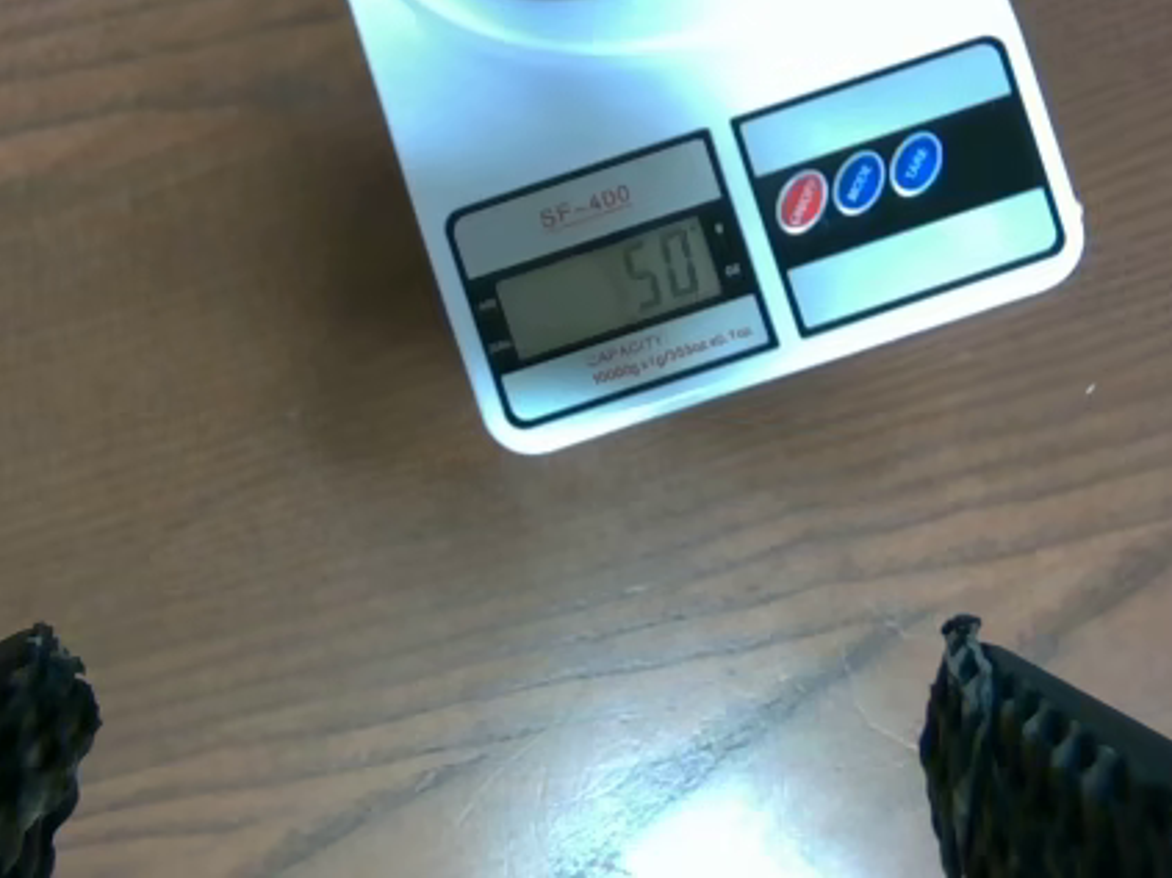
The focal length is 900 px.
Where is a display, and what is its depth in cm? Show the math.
Location: (644, 278)
Opposite edges: (509, 321), (709, 255)
Span in pixels = √((709 - 509)² + (321 - 255)²) = 211 px
Real span ≈ 5.1 cm
Depth = focal length × real span / span in pixels = 900 × 5.1 / 211 = 21.8 cm
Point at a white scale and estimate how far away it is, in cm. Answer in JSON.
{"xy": [735, 162], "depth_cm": 21.6}
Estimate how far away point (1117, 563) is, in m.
0.219
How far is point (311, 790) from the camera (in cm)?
22.6
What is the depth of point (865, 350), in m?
0.229
